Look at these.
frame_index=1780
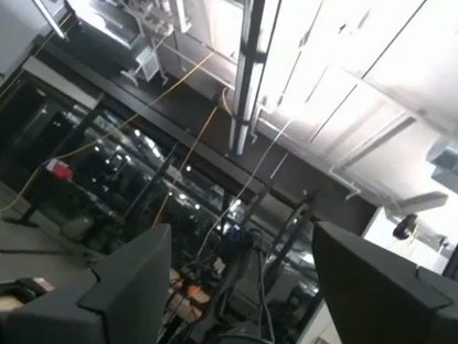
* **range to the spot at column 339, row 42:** 275 centimeters
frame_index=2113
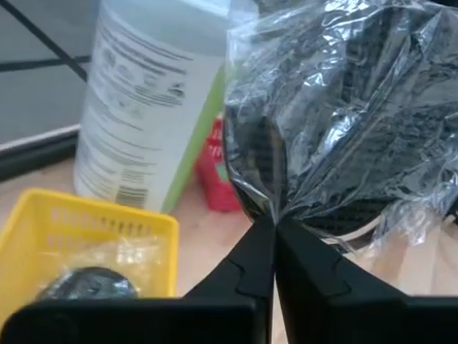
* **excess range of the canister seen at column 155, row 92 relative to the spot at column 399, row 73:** 11 centimeters
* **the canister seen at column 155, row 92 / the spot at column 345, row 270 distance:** 20 centimeters
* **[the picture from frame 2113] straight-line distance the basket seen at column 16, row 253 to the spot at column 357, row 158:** 24 centimeters
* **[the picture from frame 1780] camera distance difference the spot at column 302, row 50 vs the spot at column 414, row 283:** 291 centimeters
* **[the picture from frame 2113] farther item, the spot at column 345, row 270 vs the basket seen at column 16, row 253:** the basket seen at column 16, row 253
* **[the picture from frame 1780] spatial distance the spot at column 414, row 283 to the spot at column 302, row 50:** 314 centimeters
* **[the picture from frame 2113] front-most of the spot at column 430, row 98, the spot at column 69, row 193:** the spot at column 430, row 98
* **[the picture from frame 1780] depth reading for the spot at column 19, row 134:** 428 centimeters
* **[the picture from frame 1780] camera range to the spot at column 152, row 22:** 423 centimeters
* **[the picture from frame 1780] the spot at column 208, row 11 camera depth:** 364 centimeters
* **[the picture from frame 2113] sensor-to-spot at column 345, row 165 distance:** 12 centimeters
